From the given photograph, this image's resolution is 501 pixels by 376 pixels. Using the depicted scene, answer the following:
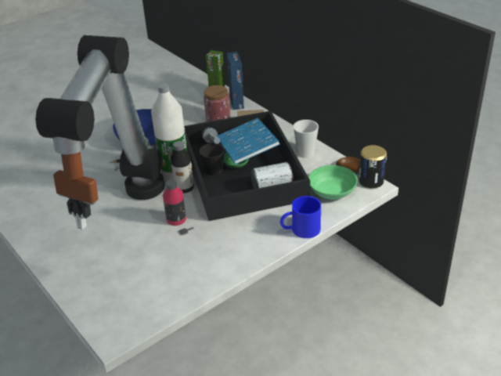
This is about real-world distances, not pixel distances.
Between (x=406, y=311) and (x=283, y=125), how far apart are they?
887 mm

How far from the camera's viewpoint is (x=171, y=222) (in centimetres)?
188.7

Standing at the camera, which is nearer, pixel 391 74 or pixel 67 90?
pixel 67 90

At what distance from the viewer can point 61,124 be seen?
1.457 m

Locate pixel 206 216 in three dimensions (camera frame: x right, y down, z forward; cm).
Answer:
(-12.6, 8.1, 192.0)

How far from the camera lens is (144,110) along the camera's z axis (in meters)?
2.287

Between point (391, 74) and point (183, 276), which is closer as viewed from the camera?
point (183, 276)

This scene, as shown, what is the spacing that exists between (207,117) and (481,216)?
1418 millimetres

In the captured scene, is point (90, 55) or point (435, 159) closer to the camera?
point (90, 55)

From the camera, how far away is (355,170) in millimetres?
2057

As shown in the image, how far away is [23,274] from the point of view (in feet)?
9.280

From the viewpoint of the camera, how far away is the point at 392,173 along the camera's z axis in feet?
8.152

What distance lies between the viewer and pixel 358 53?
2365 millimetres

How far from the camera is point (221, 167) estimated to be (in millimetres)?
2066

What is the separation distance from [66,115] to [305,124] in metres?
0.881

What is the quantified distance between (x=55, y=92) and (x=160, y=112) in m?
0.802

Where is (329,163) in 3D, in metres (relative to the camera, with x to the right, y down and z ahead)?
(0.247, -0.077, 2.099)
